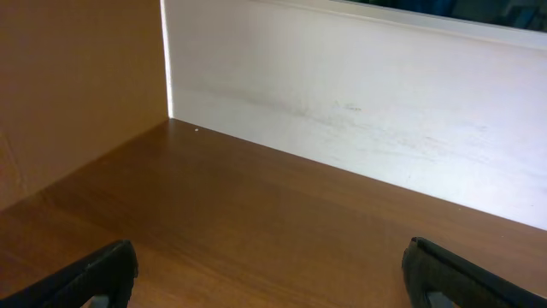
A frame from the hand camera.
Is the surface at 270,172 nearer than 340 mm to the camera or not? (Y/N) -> N
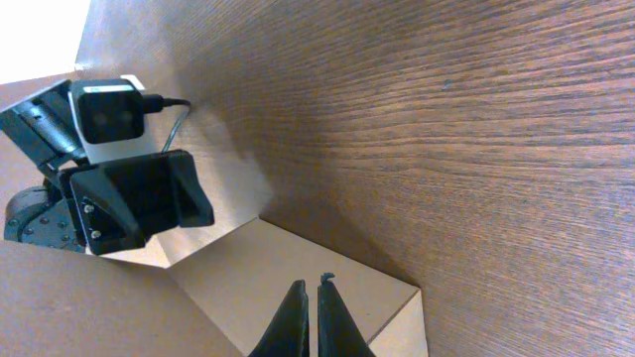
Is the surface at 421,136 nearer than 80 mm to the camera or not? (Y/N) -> N
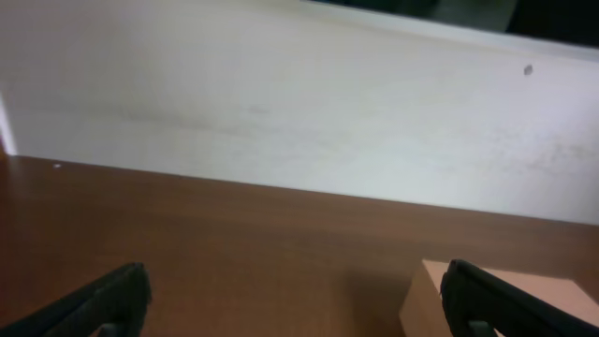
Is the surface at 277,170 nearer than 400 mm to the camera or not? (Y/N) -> N
